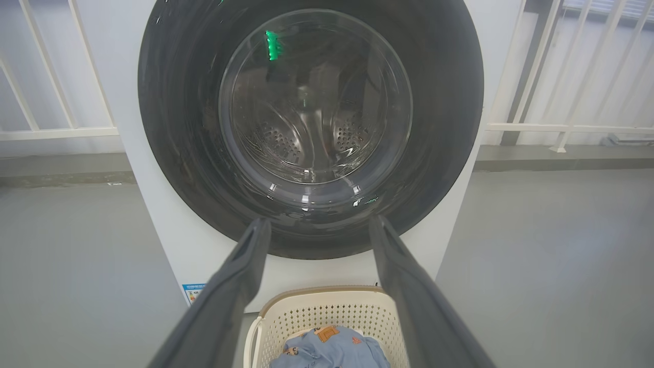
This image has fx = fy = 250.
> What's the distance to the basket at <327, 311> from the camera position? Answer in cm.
Approximately 52.1 centimetres
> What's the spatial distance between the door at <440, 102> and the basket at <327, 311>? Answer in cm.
Approximately 44.0 centimetres
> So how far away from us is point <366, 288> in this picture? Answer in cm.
Approximately 50.5 centimetres
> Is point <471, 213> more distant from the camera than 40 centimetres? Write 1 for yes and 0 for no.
1
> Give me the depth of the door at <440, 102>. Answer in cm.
Approximately 36.0 centimetres
